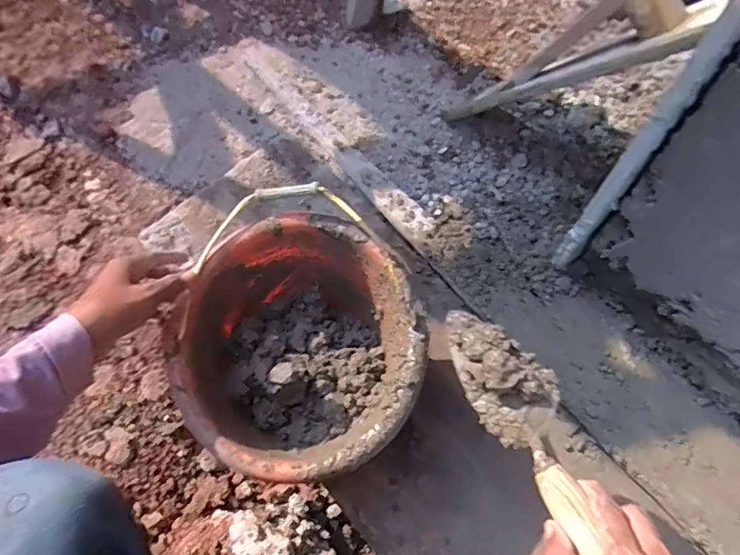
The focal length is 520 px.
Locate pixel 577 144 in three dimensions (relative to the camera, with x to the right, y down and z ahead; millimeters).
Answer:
(349, -223, 875)

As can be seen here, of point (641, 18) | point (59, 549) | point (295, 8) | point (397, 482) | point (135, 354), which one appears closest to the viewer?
point (59, 549)

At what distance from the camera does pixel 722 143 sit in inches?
18.51

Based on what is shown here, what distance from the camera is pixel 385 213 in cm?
83.5

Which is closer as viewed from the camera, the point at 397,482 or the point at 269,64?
the point at 397,482

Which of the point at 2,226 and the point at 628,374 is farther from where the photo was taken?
the point at 2,226

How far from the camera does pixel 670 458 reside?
25.98 inches

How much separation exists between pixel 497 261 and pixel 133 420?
58.8 centimetres

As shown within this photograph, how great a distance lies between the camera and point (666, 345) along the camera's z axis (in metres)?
0.761

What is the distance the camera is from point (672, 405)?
70.3 cm

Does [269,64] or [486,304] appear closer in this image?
[486,304]

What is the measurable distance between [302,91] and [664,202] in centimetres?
62.4

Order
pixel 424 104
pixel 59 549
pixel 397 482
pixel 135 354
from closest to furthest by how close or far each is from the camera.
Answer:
pixel 59 549, pixel 397 482, pixel 135 354, pixel 424 104

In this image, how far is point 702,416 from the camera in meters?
0.707

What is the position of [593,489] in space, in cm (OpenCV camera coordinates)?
(17.7, 16.8, 41.2)

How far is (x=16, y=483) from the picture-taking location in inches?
12.56

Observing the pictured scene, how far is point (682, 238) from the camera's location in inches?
23.02

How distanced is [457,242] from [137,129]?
0.601 m

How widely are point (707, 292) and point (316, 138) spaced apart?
0.612 m

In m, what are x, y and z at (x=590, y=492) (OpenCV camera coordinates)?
(0.174, 0.169, 0.411)

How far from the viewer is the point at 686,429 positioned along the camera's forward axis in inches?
27.39

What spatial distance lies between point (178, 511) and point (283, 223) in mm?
413

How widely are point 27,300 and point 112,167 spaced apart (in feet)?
0.847
